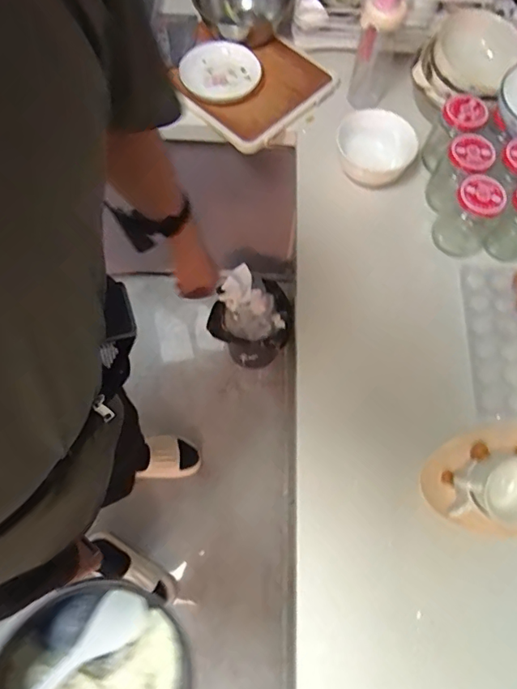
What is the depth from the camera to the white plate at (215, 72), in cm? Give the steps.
Opposite edges: (178, 72), (262, 72)
Actual size across the line of sight ≈ 18.5 cm
Apparent size = 262 − 178 = 84 px
Focal length ≈ 480 px
Depth = focal length × actual size ÷ apparent size = 480 × 18.5 ÷ 84 = 105.7 cm
